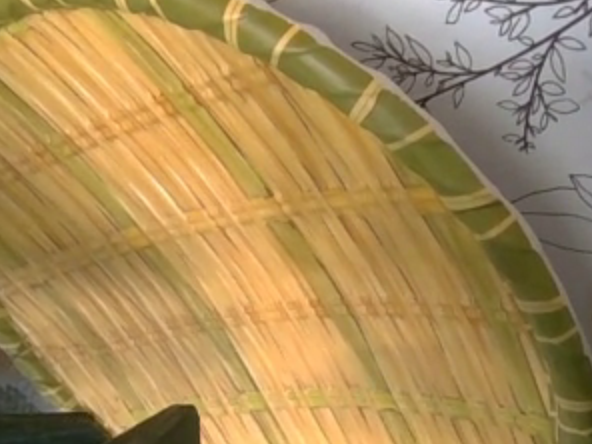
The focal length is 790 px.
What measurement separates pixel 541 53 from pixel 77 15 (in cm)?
8.1

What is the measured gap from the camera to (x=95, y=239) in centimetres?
20.3

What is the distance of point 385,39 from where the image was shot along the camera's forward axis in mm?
140

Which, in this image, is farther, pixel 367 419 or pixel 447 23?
pixel 367 419

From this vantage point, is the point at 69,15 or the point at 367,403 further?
the point at 367,403

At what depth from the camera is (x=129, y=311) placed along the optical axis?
21.7 cm

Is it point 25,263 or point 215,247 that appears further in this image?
point 25,263

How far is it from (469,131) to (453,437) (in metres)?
0.072

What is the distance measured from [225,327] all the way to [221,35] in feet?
0.306

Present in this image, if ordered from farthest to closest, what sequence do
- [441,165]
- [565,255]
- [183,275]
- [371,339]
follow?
1. [183,275]
2. [371,339]
3. [565,255]
4. [441,165]

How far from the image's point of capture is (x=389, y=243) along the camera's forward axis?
14.8 cm

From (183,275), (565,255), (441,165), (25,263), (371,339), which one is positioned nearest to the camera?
(441,165)

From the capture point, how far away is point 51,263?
0.216m

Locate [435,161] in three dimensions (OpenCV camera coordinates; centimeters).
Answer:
(2.1, -0.9, 12.0)

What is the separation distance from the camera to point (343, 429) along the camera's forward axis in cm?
19.9

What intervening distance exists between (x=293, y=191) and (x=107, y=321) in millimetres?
91

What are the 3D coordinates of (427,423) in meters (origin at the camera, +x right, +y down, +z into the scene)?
(0.030, 0.046, 0.176)

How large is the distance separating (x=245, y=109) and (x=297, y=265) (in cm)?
4.1

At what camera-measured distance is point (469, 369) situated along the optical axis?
0.155 metres

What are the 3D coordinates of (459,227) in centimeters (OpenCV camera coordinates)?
(2.7, 0.1, 13.1)

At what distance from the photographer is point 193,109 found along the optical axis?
0.508ft

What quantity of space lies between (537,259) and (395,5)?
0.049 metres

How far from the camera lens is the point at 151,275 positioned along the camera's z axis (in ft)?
0.670
